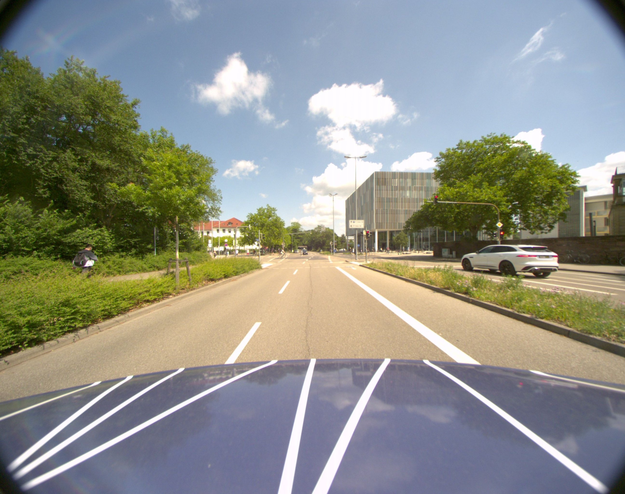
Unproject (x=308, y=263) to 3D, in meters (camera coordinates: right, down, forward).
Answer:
(-0.58, 1.61, 25.24)

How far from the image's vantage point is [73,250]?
10740mm

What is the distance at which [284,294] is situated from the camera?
8.07 metres

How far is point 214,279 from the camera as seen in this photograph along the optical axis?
1012 cm

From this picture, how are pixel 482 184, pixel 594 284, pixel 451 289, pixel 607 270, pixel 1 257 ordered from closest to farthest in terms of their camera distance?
pixel 451 289 < pixel 1 257 < pixel 594 284 < pixel 607 270 < pixel 482 184

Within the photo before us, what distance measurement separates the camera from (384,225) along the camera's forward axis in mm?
75682

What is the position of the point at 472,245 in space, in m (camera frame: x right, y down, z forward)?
(20.77, -0.47, 28.78)

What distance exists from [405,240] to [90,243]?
6050cm

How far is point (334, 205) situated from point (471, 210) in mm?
31560

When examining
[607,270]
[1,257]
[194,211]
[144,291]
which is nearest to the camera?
[144,291]

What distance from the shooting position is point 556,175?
22.7 m

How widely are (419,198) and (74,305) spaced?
85.6m

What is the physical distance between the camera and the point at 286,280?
11.6m

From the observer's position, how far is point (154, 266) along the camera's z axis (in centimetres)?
1462

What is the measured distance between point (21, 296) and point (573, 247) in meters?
31.4

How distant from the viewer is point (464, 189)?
24365 mm

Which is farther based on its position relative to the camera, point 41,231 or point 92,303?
point 41,231

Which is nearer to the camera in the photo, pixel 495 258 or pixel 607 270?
pixel 495 258

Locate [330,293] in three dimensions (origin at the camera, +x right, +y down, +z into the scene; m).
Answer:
(0.62, 1.62, 8.09)

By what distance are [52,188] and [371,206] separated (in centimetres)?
7695

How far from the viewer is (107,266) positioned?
11879 millimetres

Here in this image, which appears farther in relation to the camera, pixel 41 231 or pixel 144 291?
pixel 41 231

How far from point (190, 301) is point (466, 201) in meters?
27.5
